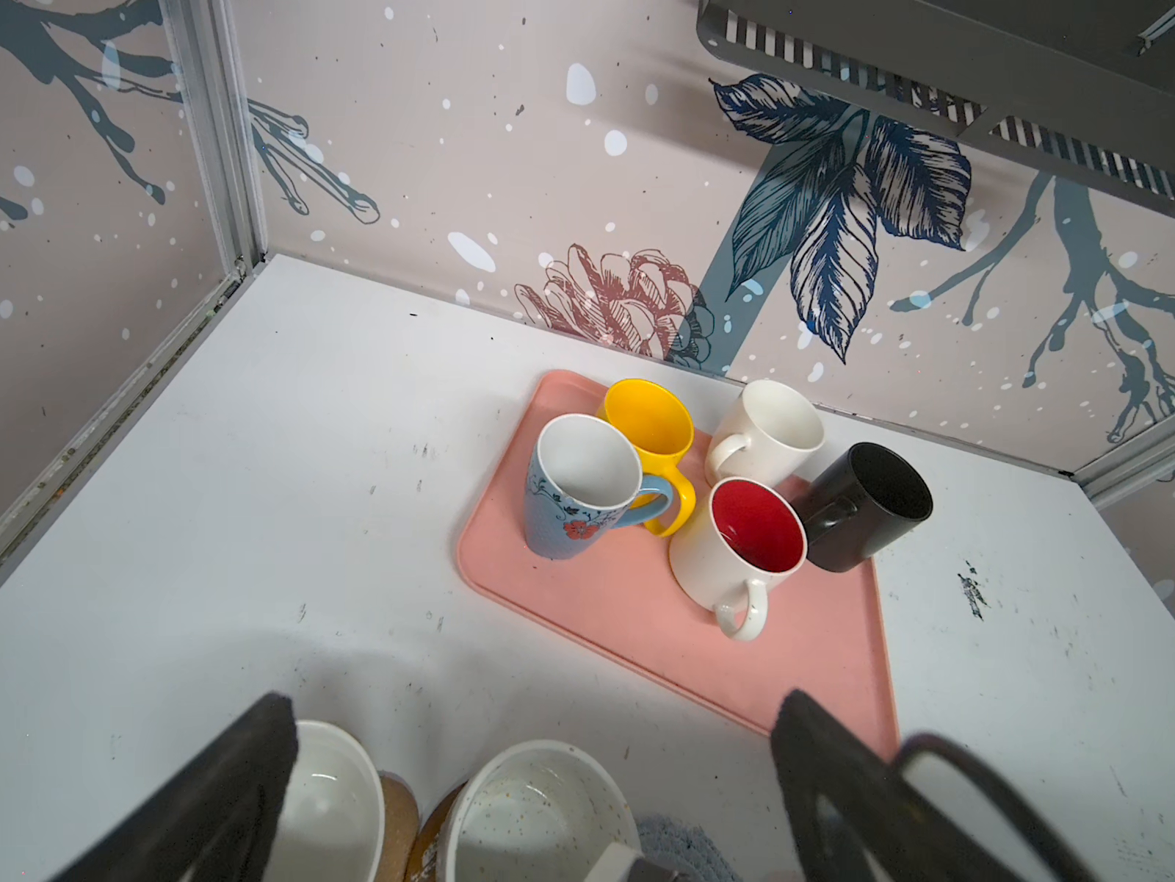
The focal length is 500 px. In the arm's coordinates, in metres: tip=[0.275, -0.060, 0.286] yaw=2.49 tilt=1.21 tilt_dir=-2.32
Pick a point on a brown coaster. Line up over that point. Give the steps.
Brown coaster: at (423, 855)
Where the gripper would land: (413, 845)
Offset right in the image: about 0.006 m
Offset up in the image: about -0.004 m
Image right, in the arm's axes = (cos(yaw), sin(yaw)) = (cos(2.49), sin(2.49)) = (-0.795, 0.606)
Image up, in the arm's axes = (-sin(yaw), cos(yaw)) = (-0.606, -0.795)
Move = offset right * image right + offset up * image up = 0.006 * (-0.795, 0.606) + (-0.004) * (-0.606, -0.795) = (-0.002, 0.007) m
New position = tip + move = (0.275, -0.060) + (-0.002, 0.007) = (0.273, -0.053) m
Distance to move = sqrt((-0.002)^2 + 0.007^2) = 0.007 m
Lined up to begin with (within 0.02 m)? 0.007 < 0.02, so yes
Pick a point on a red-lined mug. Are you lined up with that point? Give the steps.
Red-lined mug: at (711, 567)
Where the gripper would land: (413, 845)
Offset right in the image: about 0.207 m
Offset up in the image: about 0.162 m
Image right, in the arm's axes = (cos(yaw), sin(yaw)) = (cos(2.49), sin(2.49)) = (-0.795, 0.606)
Image up, in the arm's axes = (-sin(yaw), cos(yaw)) = (-0.606, -0.795)
Move = offset right * image right + offset up * image up = 0.207 * (-0.795, 0.606) + 0.162 * (-0.606, -0.795) = (-0.263, -0.003) m
New position = tip + move = (0.275, -0.060) + (-0.263, -0.003) = (0.012, -0.063) m
Distance to move = sqrt((-0.263)^2 + (-0.003)^2) = 0.263 m
Lined up (within 0.02 m)? 0.263 >= 0.02, so no
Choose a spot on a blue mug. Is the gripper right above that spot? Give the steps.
Blue mug: at (569, 467)
Where the gripper would land: (413, 845)
Offset right in the image: about 0.091 m
Offset up in the image: about 0.233 m
Image right, in the arm's axes = (cos(yaw), sin(yaw)) = (cos(2.49), sin(2.49)) = (-0.795, 0.606)
Image up, in the arm's axes = (-sin(yaw), cos(yaw)) = (-0.606, -0.795)
Move = offset right * image right + offset up * image up = 0.091 * (-0.795, 0.606) + 0.233 * (-0.606, -0.795) = (-0.214, -0.130) m
New position = tip + move = (0.275, -0.060) + (-0.214, -0.130) = (0.061, -0.190) m
Distance to move = sqrt((-0.214)^2 + (-0.130)^2) = 0.250 m
Lined up (within 0.02 m)? 0.250 >= 0.02, so no
